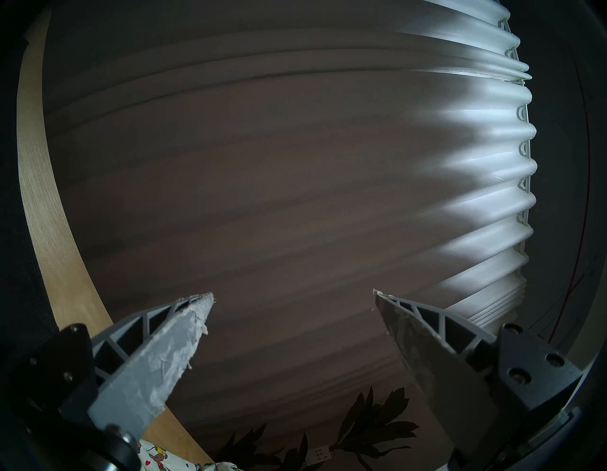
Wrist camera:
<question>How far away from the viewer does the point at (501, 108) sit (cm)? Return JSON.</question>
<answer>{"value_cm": 108.2}</answer>
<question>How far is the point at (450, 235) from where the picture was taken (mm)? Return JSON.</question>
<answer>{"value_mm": 1128}</answer>
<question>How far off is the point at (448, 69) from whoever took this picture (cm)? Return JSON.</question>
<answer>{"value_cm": 89.5}</answer>
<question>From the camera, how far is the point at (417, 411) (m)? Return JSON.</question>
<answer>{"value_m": 1.190}</answer>
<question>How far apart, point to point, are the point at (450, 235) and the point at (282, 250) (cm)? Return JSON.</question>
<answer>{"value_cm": 87.1}</answer>
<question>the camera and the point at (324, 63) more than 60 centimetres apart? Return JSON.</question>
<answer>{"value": true}</answer>
